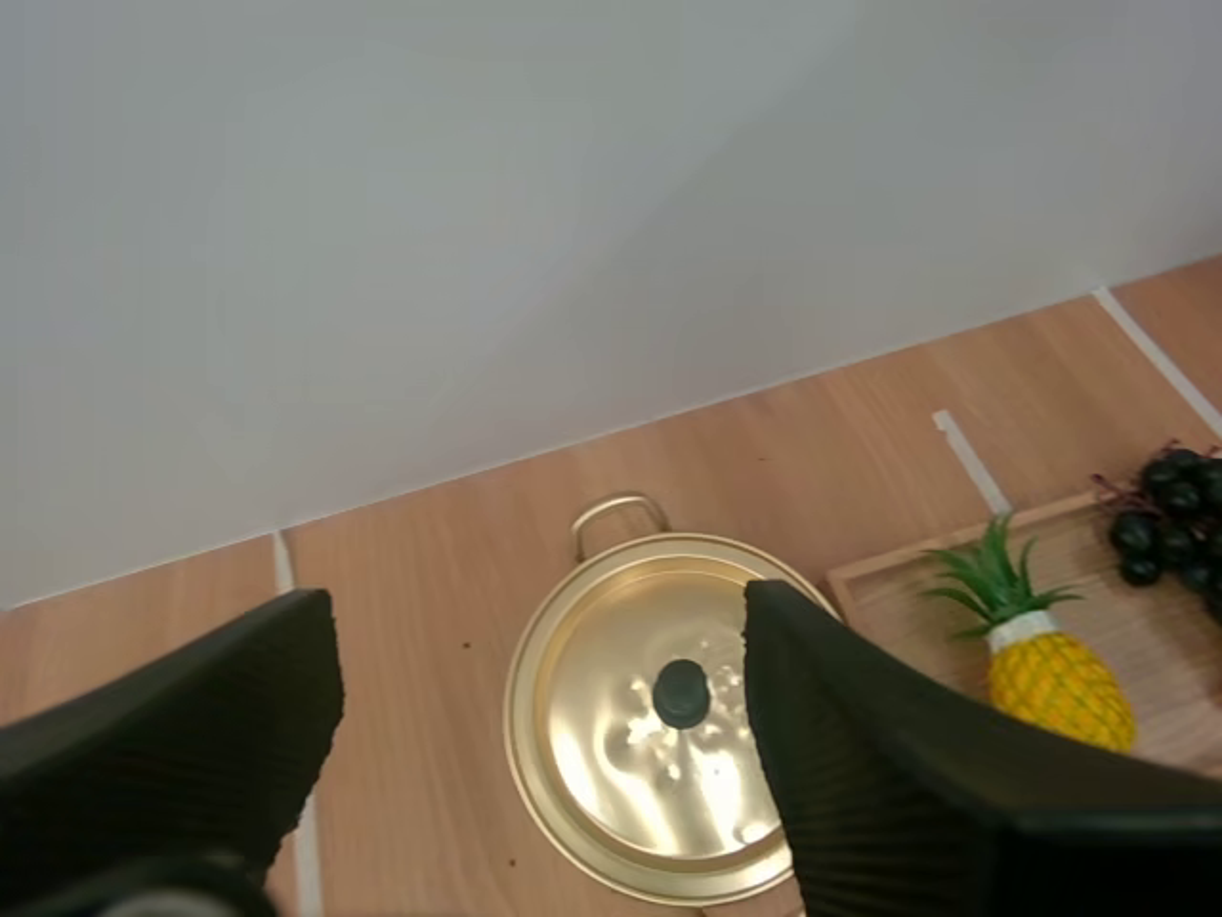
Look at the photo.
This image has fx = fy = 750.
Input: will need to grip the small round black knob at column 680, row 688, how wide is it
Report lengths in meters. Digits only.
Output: 0.025
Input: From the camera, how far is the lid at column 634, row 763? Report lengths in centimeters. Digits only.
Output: 33.9
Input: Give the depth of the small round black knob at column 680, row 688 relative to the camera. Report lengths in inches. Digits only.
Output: 12.9
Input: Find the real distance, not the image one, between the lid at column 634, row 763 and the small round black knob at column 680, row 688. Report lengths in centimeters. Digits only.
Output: 4.4
